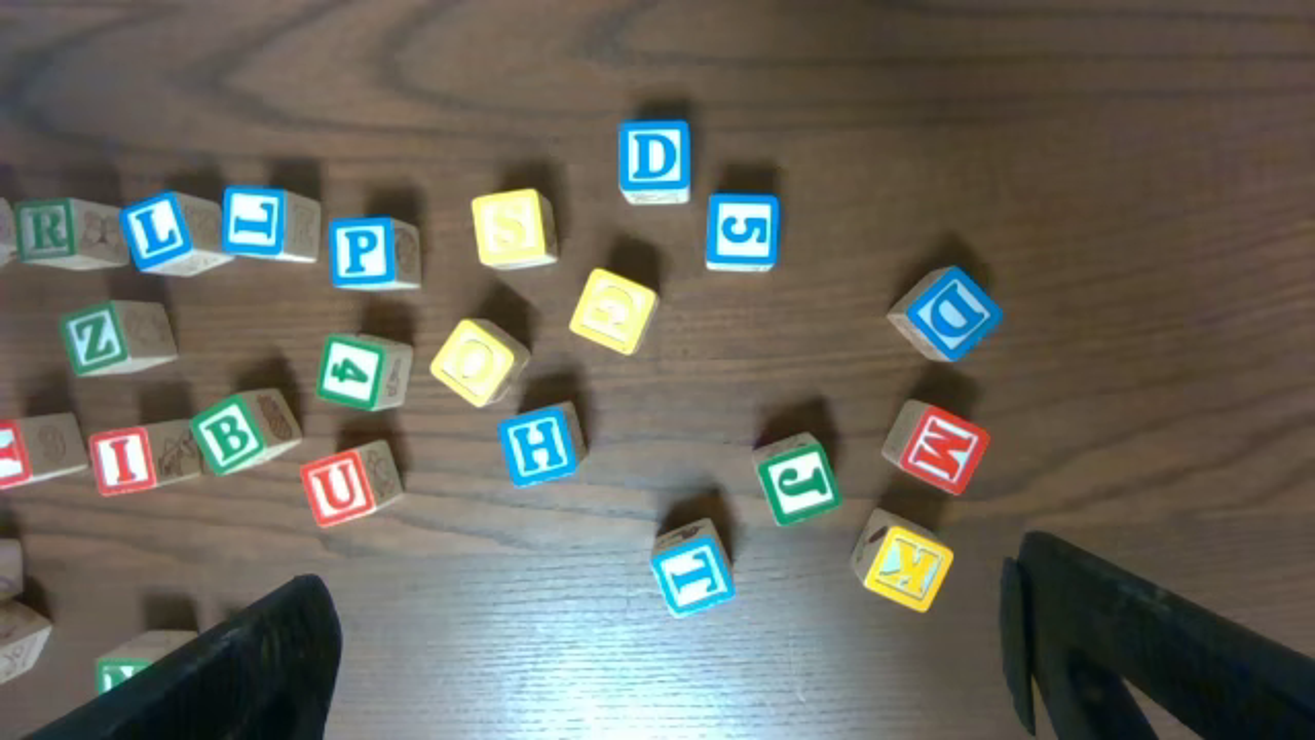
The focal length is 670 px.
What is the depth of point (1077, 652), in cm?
8.1
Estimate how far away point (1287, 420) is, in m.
0.301
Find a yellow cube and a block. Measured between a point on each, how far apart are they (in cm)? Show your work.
Yellow cube: at (619, 305), depth ≈ 29.3 cm
Block: at (948, 315), depth ≈ 28.2 cm
Gap in the image plane ≈ 14.0 cm
Depth gap = 29.3 − 28.2 = 1.1 cm
Straight-line distance = √(gap in the image plane² + depth gap²) = √(14.0² + 1.1²) = 14.0 cm
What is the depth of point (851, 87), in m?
0.311
